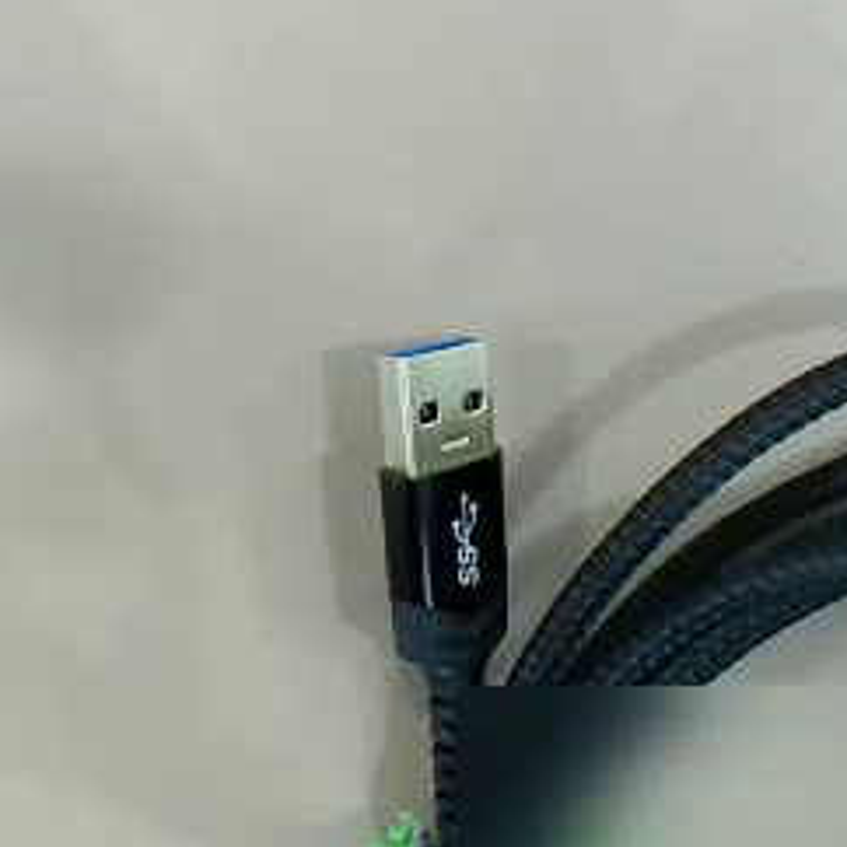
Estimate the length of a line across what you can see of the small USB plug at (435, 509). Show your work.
True size ≈ 1.3 cm
Edges: (382, 512), (501, 507)
Size in pixels = √((501 − 382)² + (512 − 507)²) = 119 px
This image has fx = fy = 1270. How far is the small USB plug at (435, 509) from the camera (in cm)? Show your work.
Distance from the camera = focal length × true size / size in pixels = 1270 × 1.3 / 119 = 13.9 cm
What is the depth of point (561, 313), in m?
0.135
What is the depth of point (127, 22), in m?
0.123
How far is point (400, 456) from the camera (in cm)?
12.8
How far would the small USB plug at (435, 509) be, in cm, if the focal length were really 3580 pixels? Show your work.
Distance from the camera = focal length × true size / size in pixels = 3580 × 1.3 / 119 = 39.1 cm
